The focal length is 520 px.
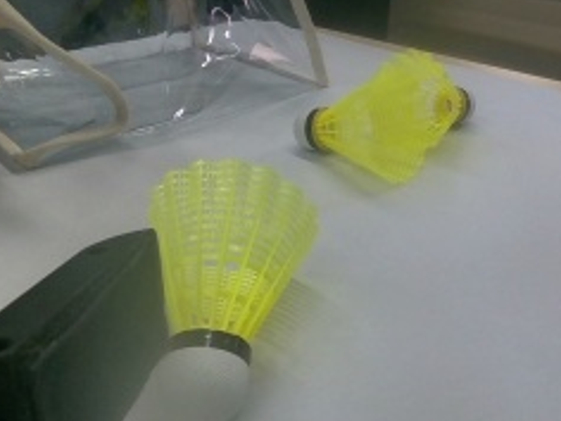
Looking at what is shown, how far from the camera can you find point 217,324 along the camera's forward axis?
6.47 inches

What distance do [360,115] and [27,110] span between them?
25.6 cm

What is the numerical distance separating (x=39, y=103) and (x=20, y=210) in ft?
0.55

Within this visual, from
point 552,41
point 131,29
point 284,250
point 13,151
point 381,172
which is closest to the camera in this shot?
point 284,250

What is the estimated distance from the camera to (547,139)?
1.093 feet

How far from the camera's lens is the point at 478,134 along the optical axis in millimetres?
344

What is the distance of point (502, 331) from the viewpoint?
187 mm

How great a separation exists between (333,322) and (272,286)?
0.04 metres

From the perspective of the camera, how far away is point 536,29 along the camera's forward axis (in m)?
1.49

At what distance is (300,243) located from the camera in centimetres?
19.3

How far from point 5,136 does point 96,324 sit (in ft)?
1.08

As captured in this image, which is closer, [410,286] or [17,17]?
[410,286]

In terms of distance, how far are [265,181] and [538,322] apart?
11.8cm

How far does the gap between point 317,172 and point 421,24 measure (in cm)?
169.1

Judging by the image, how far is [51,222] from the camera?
0.907 feet

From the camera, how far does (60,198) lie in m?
0.30

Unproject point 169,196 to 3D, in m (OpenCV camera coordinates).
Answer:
(-0.038, -0.005, 0.191)

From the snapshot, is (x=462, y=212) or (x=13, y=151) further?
(x=13, y=151)

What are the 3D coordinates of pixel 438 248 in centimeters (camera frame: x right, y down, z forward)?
(7.5, 1.8, 23.6)

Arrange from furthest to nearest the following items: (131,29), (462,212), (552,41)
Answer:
1. (552,41)
2. (131,29)
3. (462,212)

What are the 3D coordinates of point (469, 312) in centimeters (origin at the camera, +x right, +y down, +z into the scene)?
(7.6, 4.1, 19.8)

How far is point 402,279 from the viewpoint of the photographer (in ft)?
0.72

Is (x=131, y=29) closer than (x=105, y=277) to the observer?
No
